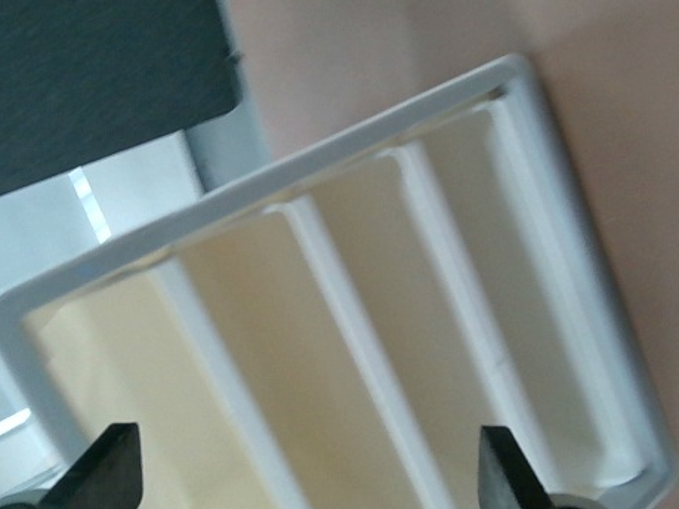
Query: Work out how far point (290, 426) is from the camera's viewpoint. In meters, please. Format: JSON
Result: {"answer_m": 0.29}
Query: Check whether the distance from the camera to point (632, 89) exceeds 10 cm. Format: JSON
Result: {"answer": true}
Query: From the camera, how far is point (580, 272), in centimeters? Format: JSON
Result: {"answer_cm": 34}
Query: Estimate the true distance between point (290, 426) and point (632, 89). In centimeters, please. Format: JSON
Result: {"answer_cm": 24}
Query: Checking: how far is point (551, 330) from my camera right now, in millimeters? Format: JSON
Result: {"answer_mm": 365}
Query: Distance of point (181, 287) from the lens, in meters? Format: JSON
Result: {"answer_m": 0.24}
